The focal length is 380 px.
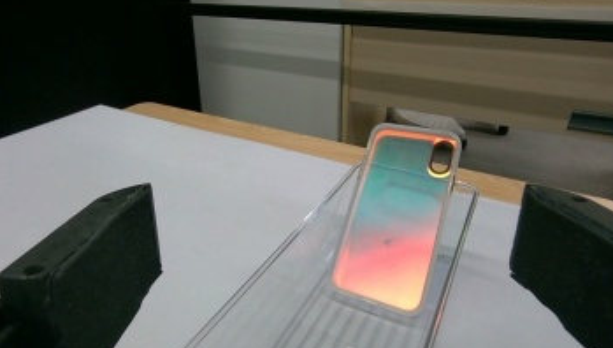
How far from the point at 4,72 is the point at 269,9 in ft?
2.758

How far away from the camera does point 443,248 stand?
33.6 cm

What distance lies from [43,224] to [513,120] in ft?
4.552

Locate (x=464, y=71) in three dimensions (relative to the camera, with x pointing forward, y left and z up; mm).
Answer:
(1327, -548, 356)

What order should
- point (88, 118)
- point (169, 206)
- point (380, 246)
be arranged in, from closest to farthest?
point (380, 246) < point (169, 206) < point (88, 118)

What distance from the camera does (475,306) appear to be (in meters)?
0.283

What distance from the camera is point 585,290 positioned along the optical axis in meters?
0.074

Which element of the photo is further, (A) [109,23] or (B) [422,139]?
(A) [109,23]

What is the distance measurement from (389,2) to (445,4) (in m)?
0.184

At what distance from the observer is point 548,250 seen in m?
0.082

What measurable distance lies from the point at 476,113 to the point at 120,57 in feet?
4.460

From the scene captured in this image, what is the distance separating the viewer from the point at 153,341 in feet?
0.846

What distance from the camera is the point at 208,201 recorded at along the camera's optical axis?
1.350ft

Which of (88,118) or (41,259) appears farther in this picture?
(88,118)

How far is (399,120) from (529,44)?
872 mm

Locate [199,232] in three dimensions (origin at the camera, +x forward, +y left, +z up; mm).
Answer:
(362, 102, -56)

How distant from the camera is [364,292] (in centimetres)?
28.5

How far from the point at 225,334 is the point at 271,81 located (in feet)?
5.003

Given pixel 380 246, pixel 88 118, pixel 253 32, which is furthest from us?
pixel 253 32

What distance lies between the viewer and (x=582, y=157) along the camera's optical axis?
1.832 m

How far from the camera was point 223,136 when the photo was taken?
562 mm

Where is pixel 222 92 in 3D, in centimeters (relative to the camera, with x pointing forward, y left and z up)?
(185.4, 41.1, 39.9)

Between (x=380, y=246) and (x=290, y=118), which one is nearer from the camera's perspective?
(x=380, y=246)
